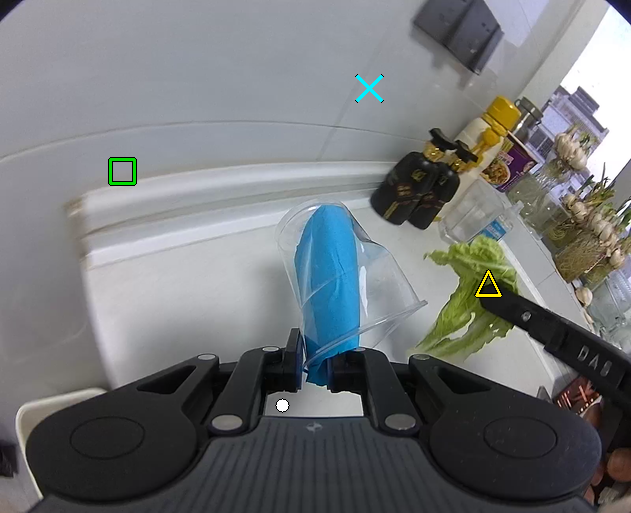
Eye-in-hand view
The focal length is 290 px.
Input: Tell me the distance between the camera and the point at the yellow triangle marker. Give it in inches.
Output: 6.6
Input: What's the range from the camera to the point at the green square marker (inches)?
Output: 7.2
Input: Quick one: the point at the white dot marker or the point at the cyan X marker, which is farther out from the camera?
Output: point at the cyan X marker
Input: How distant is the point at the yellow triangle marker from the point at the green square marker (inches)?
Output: 11.0
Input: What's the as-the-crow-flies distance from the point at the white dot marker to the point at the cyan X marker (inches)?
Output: 12.2
